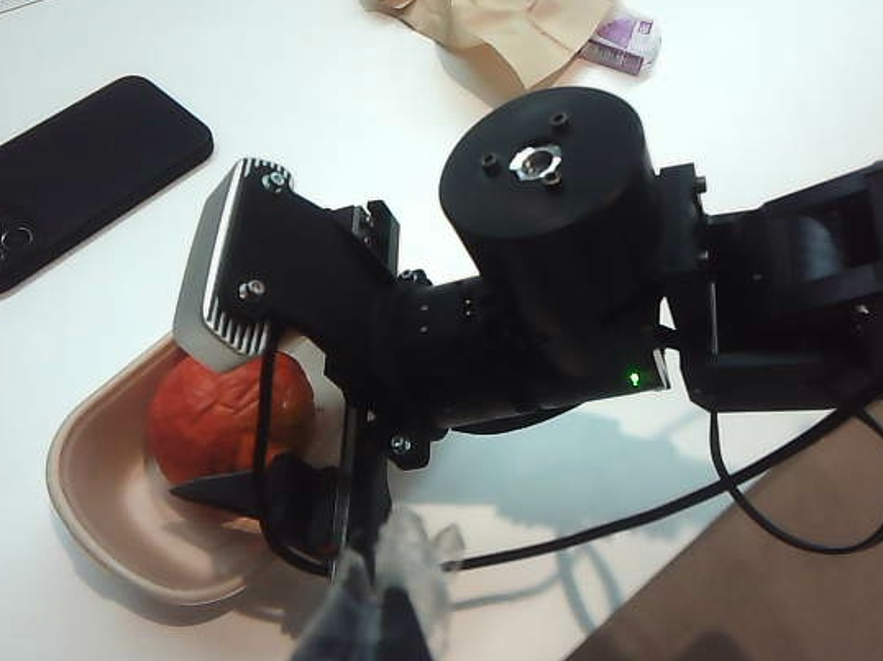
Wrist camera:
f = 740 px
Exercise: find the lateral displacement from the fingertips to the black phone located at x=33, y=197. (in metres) 0.231 metres left to line up with the black phone located at x=33, y=197.
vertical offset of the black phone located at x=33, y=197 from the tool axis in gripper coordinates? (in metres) For the arm to point straight at the black phone located at x=33, y=197, its up/down shift in the end effector's frame is 0.079 metres down.
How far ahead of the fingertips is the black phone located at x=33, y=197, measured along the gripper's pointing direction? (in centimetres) 34.0 centimetres in the pointing direction.
